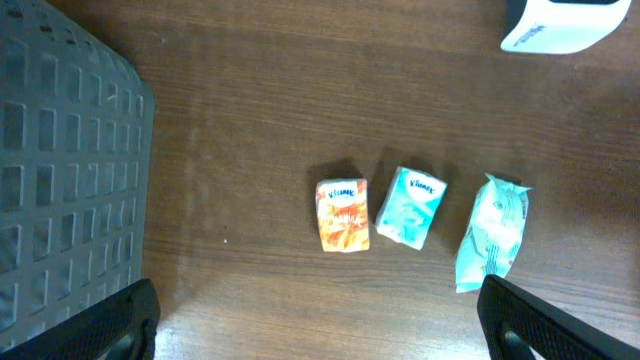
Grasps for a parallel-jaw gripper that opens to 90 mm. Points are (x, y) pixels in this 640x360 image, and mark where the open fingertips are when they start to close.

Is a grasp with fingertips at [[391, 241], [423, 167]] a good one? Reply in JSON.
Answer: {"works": true}

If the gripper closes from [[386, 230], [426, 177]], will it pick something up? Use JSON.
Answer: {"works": false, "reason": "too_narrow"}

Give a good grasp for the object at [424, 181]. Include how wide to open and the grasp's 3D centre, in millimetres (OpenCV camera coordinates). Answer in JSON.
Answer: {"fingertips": [[375, 192], [436, 216]], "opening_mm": 73, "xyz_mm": [94, 26, 362]}

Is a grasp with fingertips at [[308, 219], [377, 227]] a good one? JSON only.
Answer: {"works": false, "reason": "blocked"}

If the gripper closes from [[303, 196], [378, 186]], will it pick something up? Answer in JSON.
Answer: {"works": true}

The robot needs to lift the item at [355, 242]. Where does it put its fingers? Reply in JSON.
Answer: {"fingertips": [[310, 228], [376, 185]]}

